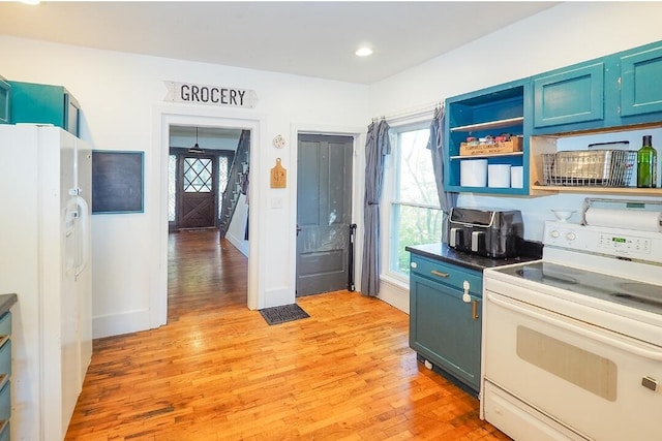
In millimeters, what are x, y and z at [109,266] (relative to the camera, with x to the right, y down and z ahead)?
(-2044, 429, 3424)

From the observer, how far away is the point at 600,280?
6.51ft

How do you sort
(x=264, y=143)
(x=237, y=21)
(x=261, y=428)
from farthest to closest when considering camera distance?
(x=264, y=143)
(x=237, y=21)
(x=261, y=428)

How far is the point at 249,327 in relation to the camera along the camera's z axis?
363 cm

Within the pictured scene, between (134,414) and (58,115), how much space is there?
6.91ft

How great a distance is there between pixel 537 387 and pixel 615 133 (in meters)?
1.54

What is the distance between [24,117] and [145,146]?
99 cm

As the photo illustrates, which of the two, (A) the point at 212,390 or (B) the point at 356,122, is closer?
(A) the point at 212,390

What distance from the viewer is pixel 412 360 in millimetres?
2984

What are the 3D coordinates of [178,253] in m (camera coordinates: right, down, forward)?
(-2.93, 0.64, 7.14)

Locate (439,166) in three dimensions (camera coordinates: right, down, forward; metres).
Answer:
(0.97, -0.48, 3.32)

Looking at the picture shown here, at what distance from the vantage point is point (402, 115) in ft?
12.8

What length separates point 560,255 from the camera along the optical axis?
7.63ft

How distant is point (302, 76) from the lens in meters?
4.14

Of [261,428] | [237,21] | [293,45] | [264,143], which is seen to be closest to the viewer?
[261,428]

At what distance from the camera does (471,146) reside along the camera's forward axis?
9.41 feet

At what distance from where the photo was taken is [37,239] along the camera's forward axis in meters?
1.81

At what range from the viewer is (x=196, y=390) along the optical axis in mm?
2553

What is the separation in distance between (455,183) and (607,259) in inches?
49.4

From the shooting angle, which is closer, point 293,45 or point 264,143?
point 293,45

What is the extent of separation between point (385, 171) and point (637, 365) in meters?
3.09

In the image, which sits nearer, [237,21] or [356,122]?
[237,21]

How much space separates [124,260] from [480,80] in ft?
11.6
